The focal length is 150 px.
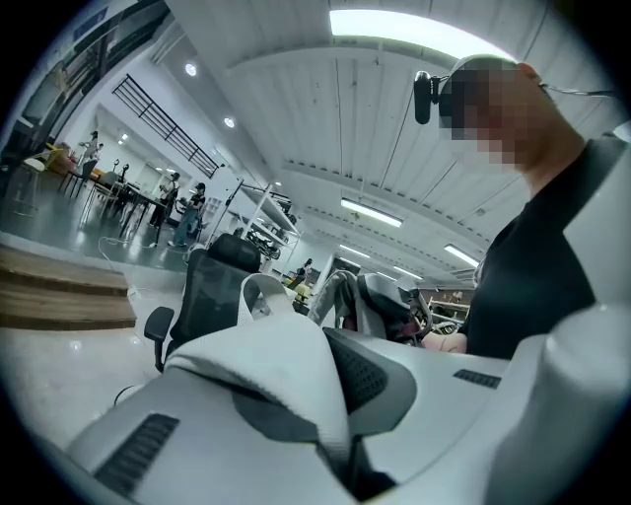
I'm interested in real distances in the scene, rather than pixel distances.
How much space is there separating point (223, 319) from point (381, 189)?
2.802 metres

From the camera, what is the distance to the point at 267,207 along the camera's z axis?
2.633m

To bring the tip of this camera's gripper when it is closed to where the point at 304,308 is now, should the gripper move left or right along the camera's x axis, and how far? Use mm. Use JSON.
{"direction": "left", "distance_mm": 260}

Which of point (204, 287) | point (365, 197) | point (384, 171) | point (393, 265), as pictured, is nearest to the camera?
point (204, 287)

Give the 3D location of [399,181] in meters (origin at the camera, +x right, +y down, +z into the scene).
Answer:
(1.292, -1.133, 2.064)

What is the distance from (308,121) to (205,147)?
7027 mm

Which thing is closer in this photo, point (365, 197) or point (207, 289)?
point (207, 289)

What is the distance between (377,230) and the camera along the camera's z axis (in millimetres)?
4106

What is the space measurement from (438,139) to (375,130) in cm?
74.5

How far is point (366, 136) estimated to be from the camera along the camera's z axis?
5.205 feet

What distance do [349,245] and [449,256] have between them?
305.8 cm

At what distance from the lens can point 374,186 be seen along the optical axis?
95.77 inches

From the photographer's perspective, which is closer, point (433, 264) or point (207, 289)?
point (207, 289)

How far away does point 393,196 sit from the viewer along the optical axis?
234.7 cm

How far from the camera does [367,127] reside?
4.768ft

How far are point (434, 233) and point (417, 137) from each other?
7.398 ft

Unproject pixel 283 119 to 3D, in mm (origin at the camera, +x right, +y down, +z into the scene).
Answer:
(-531, -2022, 1776)

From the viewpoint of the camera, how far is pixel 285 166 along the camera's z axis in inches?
110.33

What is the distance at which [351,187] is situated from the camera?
8.196 feet

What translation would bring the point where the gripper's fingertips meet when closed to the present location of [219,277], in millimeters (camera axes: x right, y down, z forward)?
(-659, 109, 756)

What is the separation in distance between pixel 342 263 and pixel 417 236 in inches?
110.45

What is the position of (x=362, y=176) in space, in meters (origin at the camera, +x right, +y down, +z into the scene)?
(0.759, -1.338, 2.357)

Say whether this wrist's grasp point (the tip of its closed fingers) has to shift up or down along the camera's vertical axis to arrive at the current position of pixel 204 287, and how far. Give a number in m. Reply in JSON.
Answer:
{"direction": "down", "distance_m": 0.161}

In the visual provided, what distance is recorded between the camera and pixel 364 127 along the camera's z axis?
1470mm

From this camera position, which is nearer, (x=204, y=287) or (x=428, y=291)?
(x=204, y=287)

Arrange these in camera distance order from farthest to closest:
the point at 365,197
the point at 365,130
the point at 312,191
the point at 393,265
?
the point at 393,265
the point at 312,191
the point at 365,197
the point at 365,130

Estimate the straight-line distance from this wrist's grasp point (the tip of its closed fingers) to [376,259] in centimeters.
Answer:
514.7
